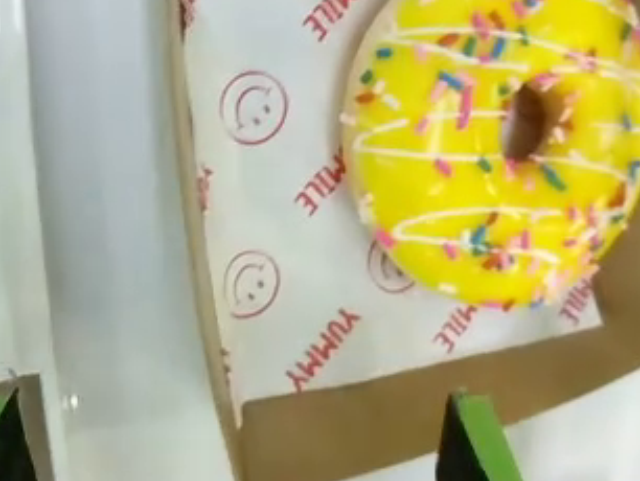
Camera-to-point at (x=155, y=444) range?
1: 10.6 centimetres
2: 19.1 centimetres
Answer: 2
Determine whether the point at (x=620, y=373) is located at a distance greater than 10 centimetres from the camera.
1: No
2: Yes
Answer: 2
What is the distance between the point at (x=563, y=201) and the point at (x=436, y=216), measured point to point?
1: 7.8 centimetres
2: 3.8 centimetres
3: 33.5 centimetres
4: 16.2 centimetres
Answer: 2
